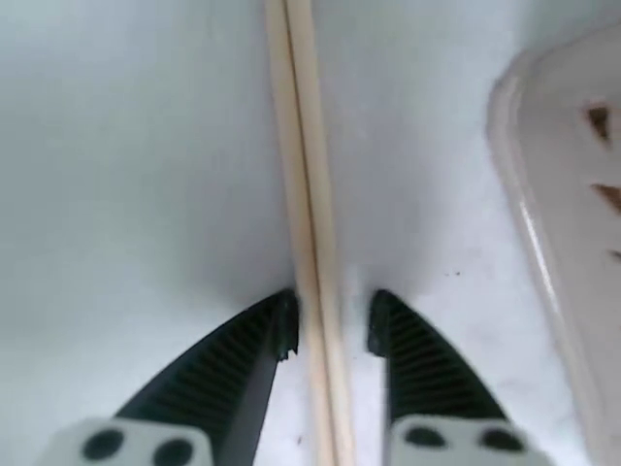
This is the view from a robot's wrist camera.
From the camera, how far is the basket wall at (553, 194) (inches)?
Approx. 4.9 inches.

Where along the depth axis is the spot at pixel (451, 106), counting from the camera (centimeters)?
Approx. 12.3 centimeters.

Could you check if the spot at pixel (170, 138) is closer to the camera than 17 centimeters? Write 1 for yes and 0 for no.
1

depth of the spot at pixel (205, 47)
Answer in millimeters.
Approx. 115 millimeters.

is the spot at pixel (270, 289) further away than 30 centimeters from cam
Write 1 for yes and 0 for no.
0

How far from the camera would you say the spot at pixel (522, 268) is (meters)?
Approx. 0.137 meters.

